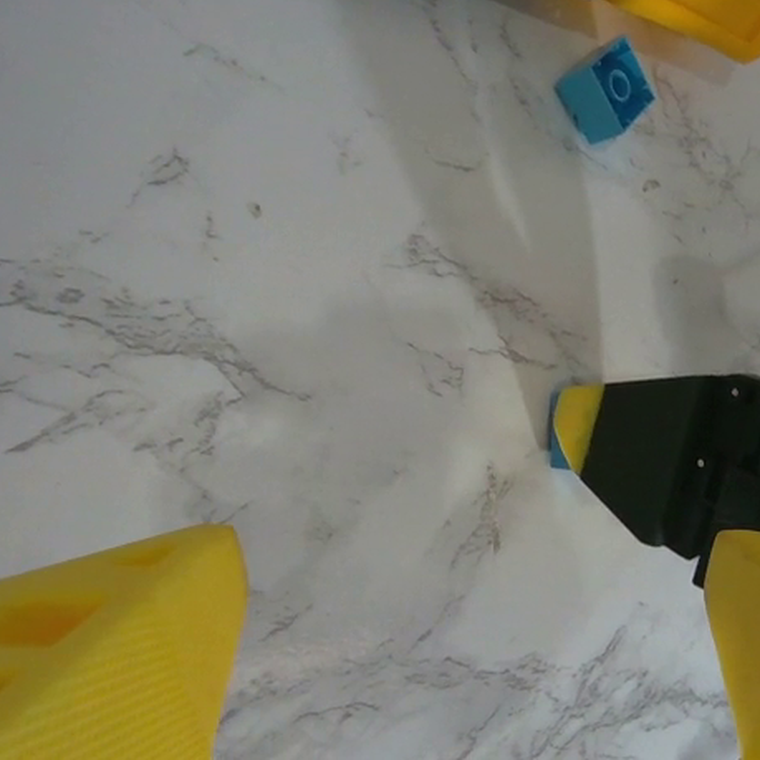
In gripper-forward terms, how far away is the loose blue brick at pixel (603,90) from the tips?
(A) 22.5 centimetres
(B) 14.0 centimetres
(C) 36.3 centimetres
A

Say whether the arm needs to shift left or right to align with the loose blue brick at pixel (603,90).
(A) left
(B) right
B

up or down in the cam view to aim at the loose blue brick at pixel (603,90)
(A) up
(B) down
A

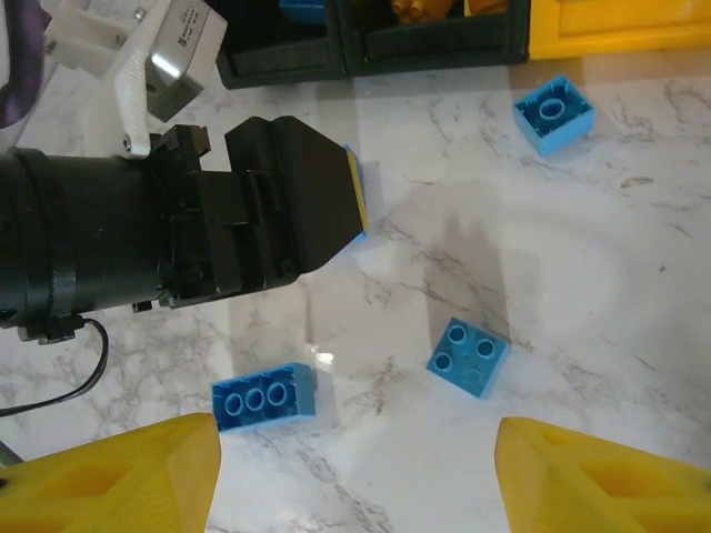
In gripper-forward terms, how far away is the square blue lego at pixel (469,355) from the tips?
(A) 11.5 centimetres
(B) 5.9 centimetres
A

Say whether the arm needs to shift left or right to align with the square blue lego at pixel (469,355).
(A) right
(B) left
A

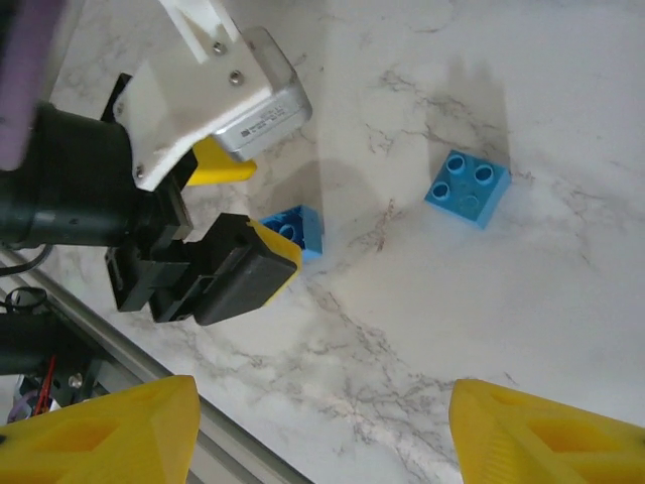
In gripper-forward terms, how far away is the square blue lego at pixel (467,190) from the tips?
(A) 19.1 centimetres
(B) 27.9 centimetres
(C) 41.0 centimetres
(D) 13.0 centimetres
D

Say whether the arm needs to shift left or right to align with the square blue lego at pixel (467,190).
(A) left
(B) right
B

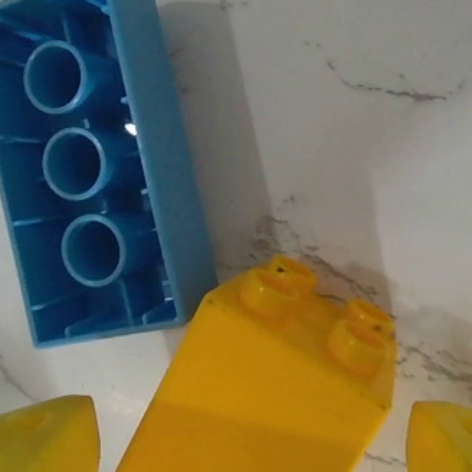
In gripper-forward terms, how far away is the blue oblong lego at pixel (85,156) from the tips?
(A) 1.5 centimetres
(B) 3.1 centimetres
B

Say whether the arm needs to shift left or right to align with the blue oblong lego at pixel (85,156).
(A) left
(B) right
A

